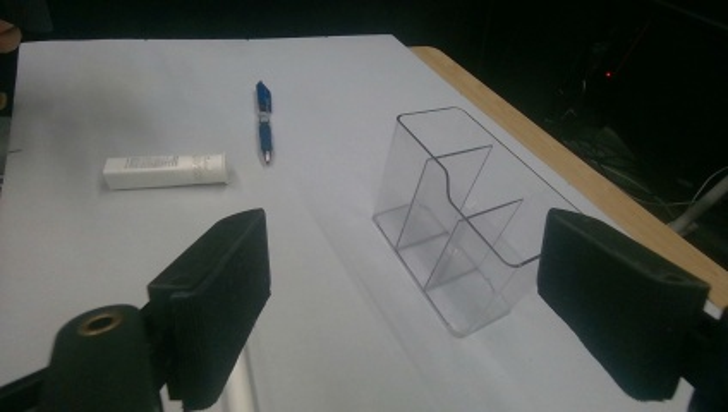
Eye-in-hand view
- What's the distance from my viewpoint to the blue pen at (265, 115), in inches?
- Close to 15 in.
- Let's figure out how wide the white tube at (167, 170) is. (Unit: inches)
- Maybe 1 in.
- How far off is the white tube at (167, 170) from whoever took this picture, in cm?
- Roughly 30 cm from the viewpoint.
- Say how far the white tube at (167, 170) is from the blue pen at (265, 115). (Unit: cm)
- 13 cm
